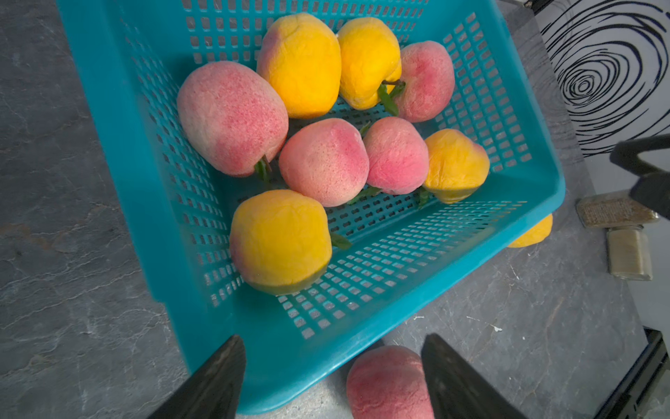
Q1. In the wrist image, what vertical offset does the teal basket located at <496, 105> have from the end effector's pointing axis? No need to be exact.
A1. up 0.07 m

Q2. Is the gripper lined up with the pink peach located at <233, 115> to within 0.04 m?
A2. no

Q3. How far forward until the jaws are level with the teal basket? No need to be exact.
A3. 0.23 m

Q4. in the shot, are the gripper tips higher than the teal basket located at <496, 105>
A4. no

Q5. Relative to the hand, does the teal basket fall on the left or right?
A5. right

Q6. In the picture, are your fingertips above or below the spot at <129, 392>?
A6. above

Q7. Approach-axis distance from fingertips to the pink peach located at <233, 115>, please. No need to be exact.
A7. 0.10 m

